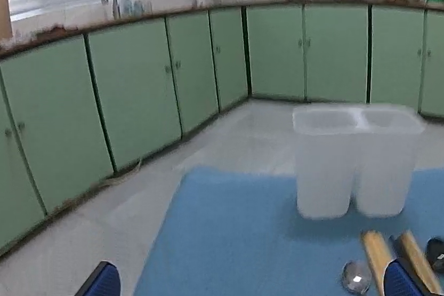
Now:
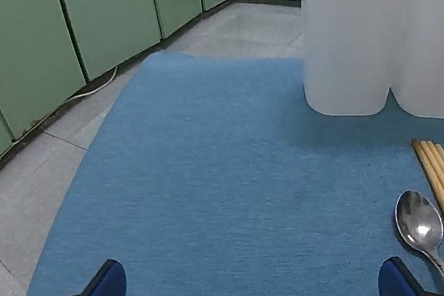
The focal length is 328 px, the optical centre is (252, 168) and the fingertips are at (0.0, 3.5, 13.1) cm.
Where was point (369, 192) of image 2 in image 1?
[329, 262]
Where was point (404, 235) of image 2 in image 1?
[346, 285]
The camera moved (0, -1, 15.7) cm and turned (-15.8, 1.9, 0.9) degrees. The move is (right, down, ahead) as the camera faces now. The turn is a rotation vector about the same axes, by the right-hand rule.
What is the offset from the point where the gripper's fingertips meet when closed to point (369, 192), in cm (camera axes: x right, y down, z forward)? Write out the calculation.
In image 1: (329, 262)
Lens distortion: small
Corrected for the turn = (329, 262) rotated by (15.8, -1.9, -0.9) degrees = (316, 168)
Disparity in x = 316 − 369 = -53 px
Pixels from centre = 316 − 252 = 64 px
Depth = (focal length × move right − pixels from centre × move ahead) ÷ disparity = (328 × 0 − 64 × 15.7) ÷ (-53) = (0 − 1004.8) ÷ (-53) = -1004.8 ÷ (-53) = 19.0 cm
Right of the camera ≈ 7.1 cm
Down from the camera ≈ 1.4 cm
From the fingertips = (right, down, depth) − fingertips = (7.1, 1.4, 19.0) − (0.0, 3.5, 13.1) = (7.1, -2.1, 5.9) cm
Would the fingertips close on that exact spot? no
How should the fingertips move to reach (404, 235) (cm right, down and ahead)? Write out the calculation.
In image 1: (346, 285)
Lens distortion: noticeable, but triangulation still works here
Corrected for the turn = (346, 285) rotated by (15.8, -1.9, -0.9) degrees = (330, 188)
Disparity in x = 330 − 404 = -74 px
Pixels from centre = 330 − 252 = 78 px
Depth = (focal length × move right − pixels from centre × move ahead) ÷ disparity = (328 × 0 − 78 × 15.7) ÷ (-74) = (0 − 1224.6) ÷ (-74) = -1224.6 ÷ (-74) = 16.5 cm
Right of the camera ≈ 8.5 cm
Down from the camera ≈ 3.7 cm
From the fingertips = (right, down, depth) − fingertips = (8.5, 3.7, 16.5) − (0.0, 3.5, 13.1) = (8.5, 0.2, 3.4) cm
Would the fingertips close on that exact spot? no
